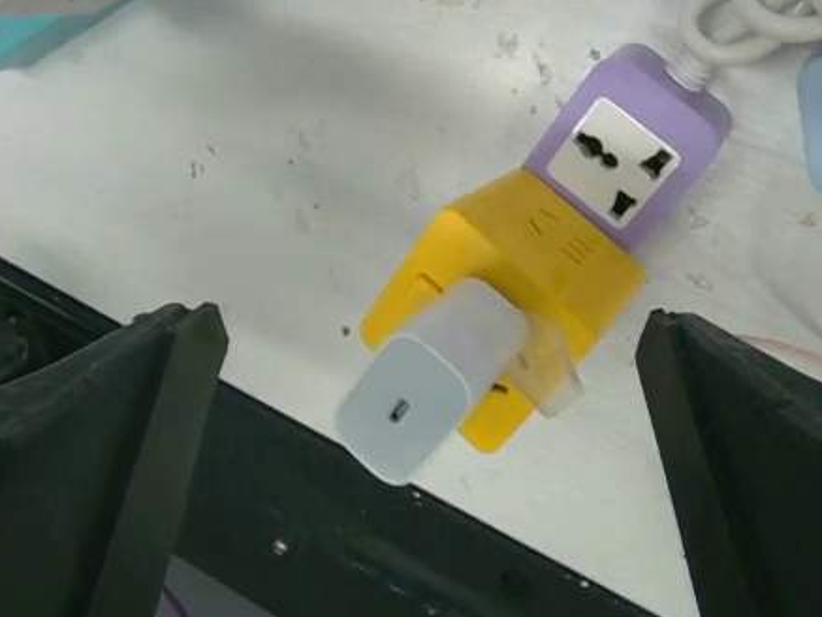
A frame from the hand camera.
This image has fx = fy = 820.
To swap the yellow adapter and the blue power strip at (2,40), which way should someone at the camera slide the yellow adapter, right or left? left
If a wiper moved leftward across the whole photo, which would it pass later, the blue power strip or the yellow adapter? the blue power strip
Would an on-camera flash light the yellow adapter more strongly than the blue power strip? yes
